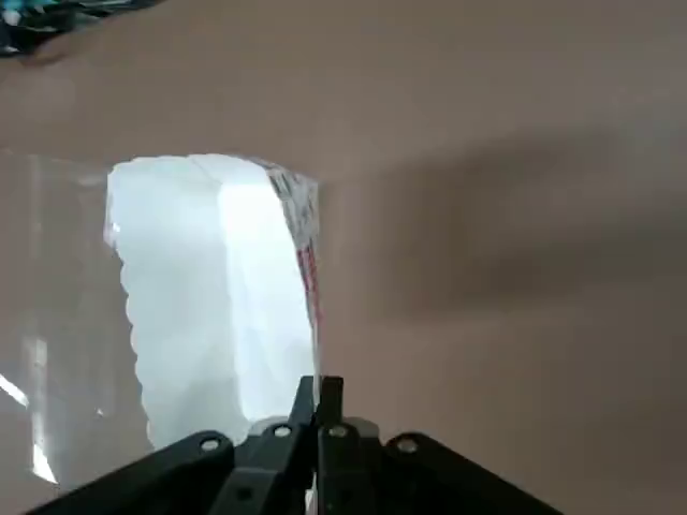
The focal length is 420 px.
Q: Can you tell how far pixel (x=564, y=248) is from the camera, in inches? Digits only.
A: 13.3
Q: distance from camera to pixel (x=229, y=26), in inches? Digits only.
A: 14.7
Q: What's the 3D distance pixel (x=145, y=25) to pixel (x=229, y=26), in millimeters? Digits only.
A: 87
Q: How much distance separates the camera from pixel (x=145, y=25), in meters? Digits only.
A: 0.391
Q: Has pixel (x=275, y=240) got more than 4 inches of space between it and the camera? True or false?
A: true
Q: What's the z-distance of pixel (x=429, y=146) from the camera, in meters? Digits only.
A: 0.350
